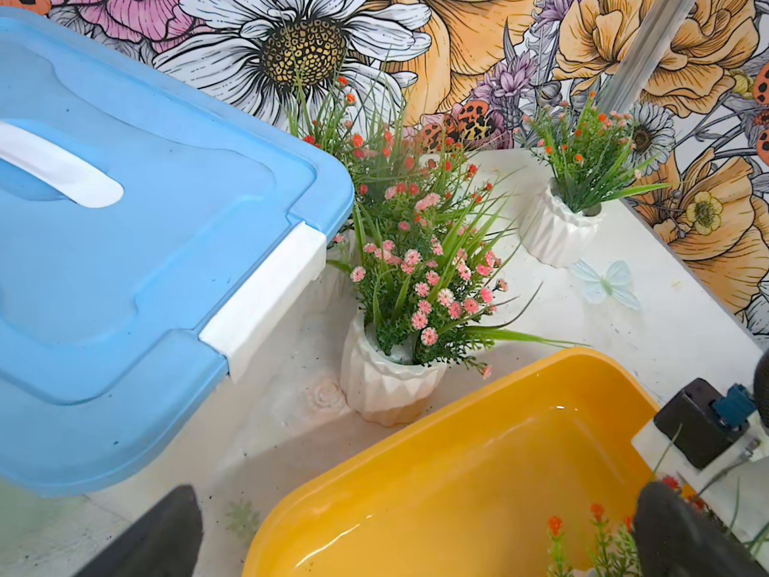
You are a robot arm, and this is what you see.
forward distance from fingertips along the gripper's pointing direction to the white handle near (23, 149): 195 millimeters
the white handle near (23, 149) lateral side vs the fingertips: left
gripper-frame vertical shift to the white handle near (23, 149): up: 26 millimeters
